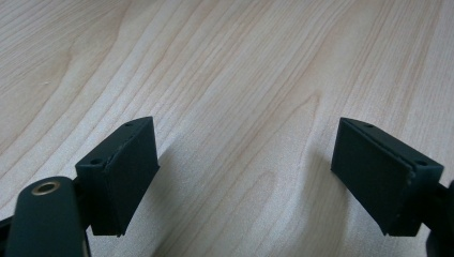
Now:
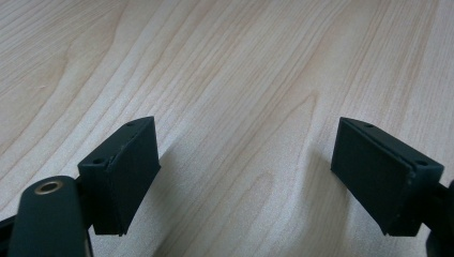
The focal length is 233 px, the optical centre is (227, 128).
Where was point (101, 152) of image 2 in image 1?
on the gripper
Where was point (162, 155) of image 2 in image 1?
[163, 154]
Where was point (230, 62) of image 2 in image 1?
[233, 61]
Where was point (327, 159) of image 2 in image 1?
[328, 158]
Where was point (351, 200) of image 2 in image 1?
[352, 200]
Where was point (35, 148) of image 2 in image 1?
[39, 144]
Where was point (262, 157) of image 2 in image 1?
[265, 156]
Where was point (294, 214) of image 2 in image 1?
[296, 213]
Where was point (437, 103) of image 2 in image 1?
[439, 104]
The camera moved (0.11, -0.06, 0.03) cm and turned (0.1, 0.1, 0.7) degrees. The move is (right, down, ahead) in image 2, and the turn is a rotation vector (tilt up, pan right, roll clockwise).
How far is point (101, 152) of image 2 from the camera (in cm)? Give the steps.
Match in image 1: it moves with the camera, so can't triangulate
Depth ≈ 6.4 cm
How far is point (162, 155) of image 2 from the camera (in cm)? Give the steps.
Match in image 1: (163, 154)
Lens distortion: small
With the camera's turn undone = (163, 154) rotated by (-0.1, -0.1, -0.7) degrees = (163, 155)
Parallax in x = 163 − 162 = 1 px, too small to triangulate
Depth ≈ 10.6 cm
